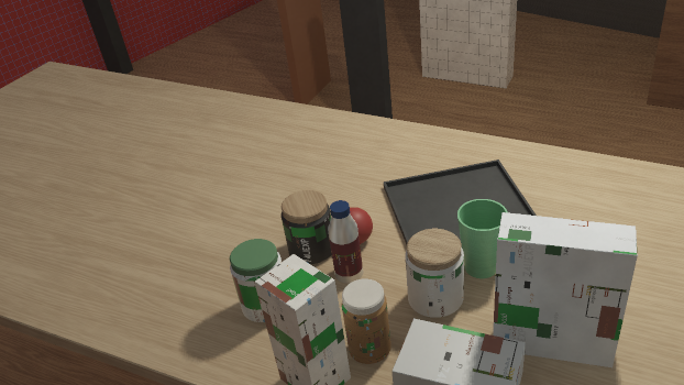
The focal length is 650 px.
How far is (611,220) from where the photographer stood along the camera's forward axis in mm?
1128

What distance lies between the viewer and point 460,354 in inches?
33.75

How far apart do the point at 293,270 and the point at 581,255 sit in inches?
14.20

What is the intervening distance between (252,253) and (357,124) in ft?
1.88

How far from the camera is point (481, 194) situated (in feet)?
4.02

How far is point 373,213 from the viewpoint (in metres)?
1.22

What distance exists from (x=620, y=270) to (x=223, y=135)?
97.2cm

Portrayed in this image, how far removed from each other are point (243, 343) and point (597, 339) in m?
0.52

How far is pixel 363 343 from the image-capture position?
912 millimetres

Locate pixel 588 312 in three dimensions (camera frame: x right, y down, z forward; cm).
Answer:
(32.6, 15.9, 83.6)

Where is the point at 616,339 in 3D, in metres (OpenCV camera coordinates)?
(0.369, 0.198, 0.849)

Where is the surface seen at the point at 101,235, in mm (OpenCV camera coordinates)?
(-444, 81, 1258)

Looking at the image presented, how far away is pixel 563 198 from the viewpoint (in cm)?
119.2

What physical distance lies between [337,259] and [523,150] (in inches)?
20.21

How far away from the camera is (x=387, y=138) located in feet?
4.67

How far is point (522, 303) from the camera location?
861 millimetres

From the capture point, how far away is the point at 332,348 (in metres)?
0.87

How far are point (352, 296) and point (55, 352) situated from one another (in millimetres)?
1505
